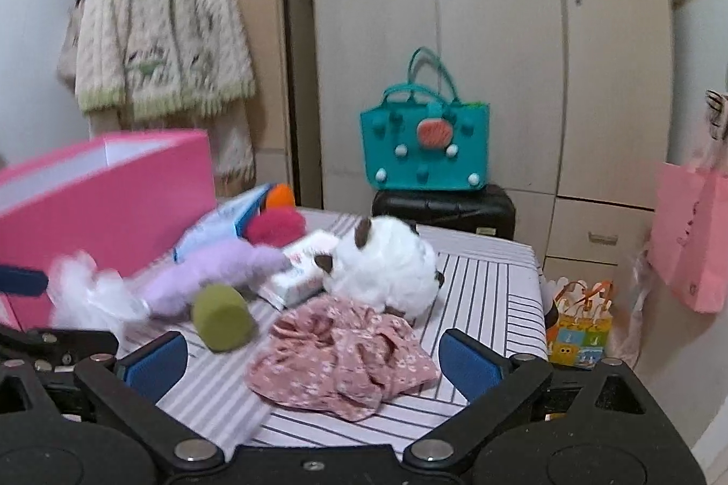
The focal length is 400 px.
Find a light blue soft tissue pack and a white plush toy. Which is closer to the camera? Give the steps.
Light blue soft tissue pack: pixel (227, 222), depth ≈ 36.8 cm
White plush toy: pixel (382, 266), depth ≈ 25.1 cm
Depths: 25.1 < 36.8
Closer: white plush toy
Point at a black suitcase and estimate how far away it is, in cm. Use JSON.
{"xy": [487, 212], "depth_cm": 85.3}
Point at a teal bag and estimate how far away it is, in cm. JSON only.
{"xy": [424, 139], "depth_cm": 85.3}
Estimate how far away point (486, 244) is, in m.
0.39
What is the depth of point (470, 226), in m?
0.87
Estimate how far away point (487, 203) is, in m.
0.87
